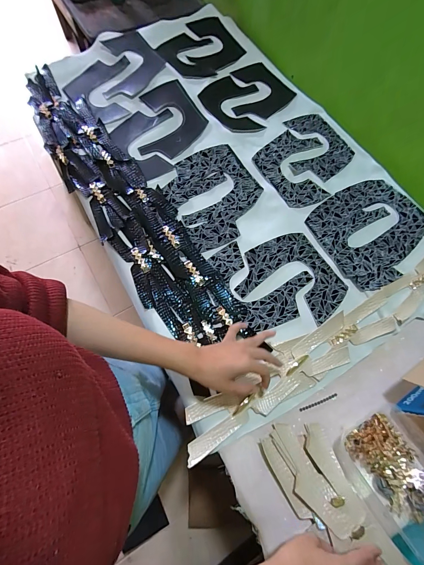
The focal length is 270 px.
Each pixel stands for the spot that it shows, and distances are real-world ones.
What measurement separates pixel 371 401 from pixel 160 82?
2.701 ft

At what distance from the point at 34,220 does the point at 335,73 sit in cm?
140.8

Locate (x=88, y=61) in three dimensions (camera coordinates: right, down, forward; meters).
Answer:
(-0.324, -0.581, 0.717)

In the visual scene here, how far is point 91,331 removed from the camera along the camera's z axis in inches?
13.88

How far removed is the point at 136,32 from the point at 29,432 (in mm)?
959

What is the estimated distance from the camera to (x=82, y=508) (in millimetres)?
169

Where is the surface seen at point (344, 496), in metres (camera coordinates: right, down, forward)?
(0.193, 0.311, 0.396)

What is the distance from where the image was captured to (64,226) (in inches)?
52.83

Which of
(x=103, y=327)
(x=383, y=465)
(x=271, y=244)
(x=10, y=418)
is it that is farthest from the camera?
(x=271, y=244)

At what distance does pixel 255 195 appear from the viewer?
22.93 inches

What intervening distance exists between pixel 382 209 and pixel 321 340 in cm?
32.7

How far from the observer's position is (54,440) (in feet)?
0.562

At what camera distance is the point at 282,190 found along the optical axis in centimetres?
58.5

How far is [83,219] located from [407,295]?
135.2 centimetres

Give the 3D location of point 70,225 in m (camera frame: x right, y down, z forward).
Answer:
(-0.697, -0.282, 1.342)

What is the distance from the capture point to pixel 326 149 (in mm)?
641

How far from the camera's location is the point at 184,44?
744mm

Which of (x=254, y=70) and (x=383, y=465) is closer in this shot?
(x=383, y=465)

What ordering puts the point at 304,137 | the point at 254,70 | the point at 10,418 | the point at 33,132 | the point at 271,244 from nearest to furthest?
the point at 10,418 < the point at 271,244 < the point at 304,137 < the point at 254,70 < the point at 33,132

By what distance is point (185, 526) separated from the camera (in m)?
0.951

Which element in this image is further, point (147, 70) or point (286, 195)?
point (147, 70)

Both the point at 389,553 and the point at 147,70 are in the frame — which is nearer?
the point at 389,553

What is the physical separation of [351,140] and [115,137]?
0.570m
